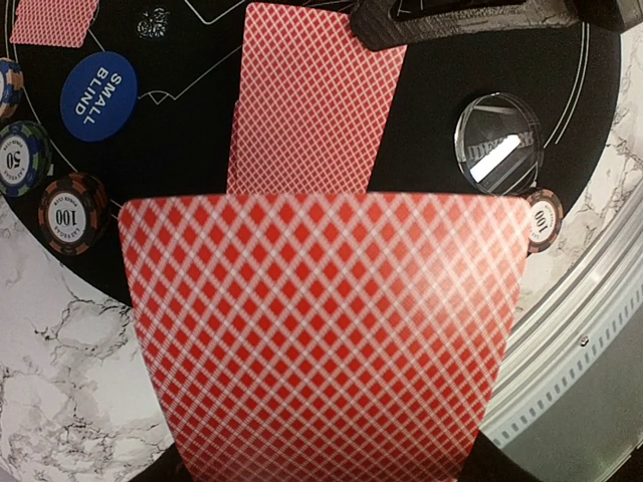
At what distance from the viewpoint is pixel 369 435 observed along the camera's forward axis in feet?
0.174

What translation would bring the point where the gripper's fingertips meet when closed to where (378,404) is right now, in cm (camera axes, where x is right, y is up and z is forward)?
(0.7, 2.7, -4.2)

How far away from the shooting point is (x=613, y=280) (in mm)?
226

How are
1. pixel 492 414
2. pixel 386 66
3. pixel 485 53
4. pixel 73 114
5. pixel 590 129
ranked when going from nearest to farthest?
1. pixel 386 66
2. pixel 73 114
3. pixel 485 53
4. pixel 590 129
5. pixel 492 414

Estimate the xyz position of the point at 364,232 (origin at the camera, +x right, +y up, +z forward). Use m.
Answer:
(0.005, 0.002, 0.044)

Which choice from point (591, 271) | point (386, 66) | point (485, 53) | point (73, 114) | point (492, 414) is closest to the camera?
point (386, 66)

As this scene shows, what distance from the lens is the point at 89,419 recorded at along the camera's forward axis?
191 millimetres

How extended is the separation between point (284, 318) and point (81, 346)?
0.688ft

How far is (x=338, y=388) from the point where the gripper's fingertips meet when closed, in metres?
0.054

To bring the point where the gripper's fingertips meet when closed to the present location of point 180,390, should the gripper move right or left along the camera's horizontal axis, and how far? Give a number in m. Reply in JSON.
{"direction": "left", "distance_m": 0.025}

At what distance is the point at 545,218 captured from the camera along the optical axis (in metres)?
0.176

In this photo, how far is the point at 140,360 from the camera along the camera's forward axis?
18.3 centimetres

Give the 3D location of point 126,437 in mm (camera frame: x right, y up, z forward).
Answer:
(-154, -144, 199)

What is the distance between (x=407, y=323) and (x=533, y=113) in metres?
0.188

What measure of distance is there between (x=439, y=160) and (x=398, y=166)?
0.024 metres

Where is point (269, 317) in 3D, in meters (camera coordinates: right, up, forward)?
(-0.008, -0.010, 0.046)

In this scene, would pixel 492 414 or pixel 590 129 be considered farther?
pixel 492 414

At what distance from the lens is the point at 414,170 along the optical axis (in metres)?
0.173

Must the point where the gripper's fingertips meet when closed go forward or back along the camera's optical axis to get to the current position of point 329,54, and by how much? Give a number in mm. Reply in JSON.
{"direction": "forward", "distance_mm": 18}

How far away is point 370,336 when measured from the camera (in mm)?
48

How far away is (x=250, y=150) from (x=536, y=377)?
27.9 cm

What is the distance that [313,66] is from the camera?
11.3 cm

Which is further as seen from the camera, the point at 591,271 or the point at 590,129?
the point at 591,271

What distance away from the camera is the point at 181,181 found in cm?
15.8

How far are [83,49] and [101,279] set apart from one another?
131 mm

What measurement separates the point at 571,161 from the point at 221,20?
23.0 cm

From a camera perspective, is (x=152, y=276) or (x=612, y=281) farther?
(x=612, y=281)
